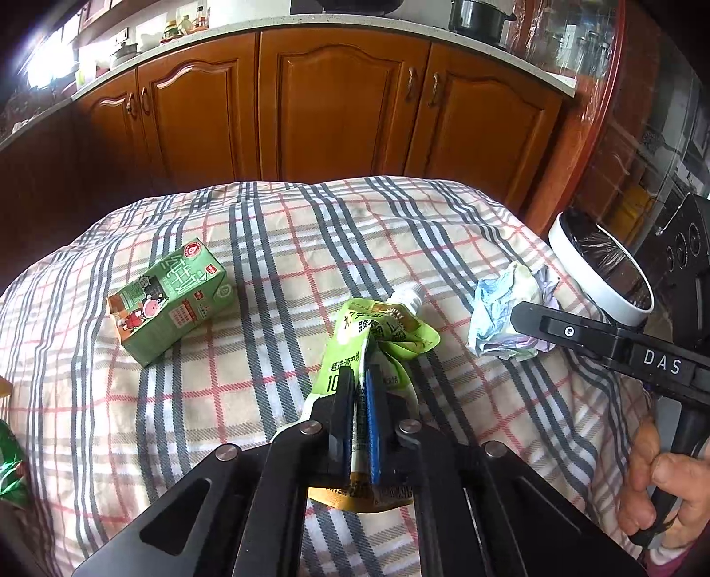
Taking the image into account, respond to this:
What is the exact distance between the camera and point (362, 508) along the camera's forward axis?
0.280 ft

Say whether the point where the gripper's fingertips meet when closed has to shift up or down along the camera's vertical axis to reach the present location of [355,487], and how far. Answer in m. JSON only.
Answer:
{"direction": "down", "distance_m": 0.032}

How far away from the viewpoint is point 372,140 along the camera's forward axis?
27.33 inches

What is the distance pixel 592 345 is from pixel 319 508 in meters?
0.170

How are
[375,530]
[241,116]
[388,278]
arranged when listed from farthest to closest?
[241,116] → [388,278] → [375,530]

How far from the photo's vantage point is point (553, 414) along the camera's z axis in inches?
5.93

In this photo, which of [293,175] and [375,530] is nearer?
[375,530]

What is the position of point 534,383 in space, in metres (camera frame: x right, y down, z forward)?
(0.125, 0.056, 0.166)

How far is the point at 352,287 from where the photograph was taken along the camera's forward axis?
206mm

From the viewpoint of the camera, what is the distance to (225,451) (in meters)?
0.063

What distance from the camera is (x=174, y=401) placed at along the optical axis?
13.7 cm

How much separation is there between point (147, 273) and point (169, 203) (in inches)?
12.76

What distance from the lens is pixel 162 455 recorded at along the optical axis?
0.114 m

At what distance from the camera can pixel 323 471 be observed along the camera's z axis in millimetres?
67

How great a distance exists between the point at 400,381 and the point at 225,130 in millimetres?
840

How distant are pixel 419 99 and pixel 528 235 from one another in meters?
0.575

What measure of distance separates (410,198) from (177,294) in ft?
0.806

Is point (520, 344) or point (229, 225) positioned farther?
point (229, 225)

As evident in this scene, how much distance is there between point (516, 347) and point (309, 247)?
0.175 meters

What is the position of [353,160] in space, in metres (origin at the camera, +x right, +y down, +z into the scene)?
(-0.014, -0.418, 0.746)

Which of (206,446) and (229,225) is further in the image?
(229,225)

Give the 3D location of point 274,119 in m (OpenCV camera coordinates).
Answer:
(-0.233, -0.514, 0.634)

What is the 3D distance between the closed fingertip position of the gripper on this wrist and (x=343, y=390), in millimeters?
32

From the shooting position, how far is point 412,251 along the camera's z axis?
233 mm

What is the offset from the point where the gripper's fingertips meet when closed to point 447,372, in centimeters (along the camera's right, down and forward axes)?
(5.7, 0.8, 3.9)

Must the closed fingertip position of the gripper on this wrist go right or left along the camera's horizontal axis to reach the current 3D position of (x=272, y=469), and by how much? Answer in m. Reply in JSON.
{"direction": "left", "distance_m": 0.021}

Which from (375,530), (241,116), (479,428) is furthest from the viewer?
(241,116)
